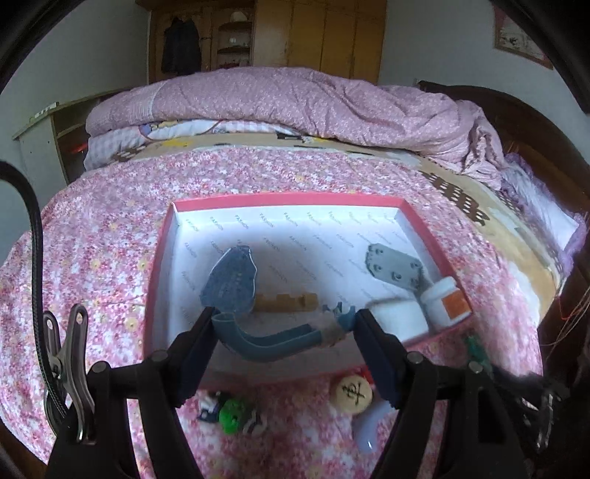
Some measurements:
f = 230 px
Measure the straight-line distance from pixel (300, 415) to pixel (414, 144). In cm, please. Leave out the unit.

75.0

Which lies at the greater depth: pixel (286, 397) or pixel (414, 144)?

pixel (414, 144)

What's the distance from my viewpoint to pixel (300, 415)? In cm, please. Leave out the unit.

12.9

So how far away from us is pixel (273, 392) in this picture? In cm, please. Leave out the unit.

13.8

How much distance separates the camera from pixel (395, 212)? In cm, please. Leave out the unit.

27.6

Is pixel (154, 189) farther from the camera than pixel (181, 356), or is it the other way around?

pixel (154, 189)

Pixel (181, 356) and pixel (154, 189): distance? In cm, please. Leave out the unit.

30.7

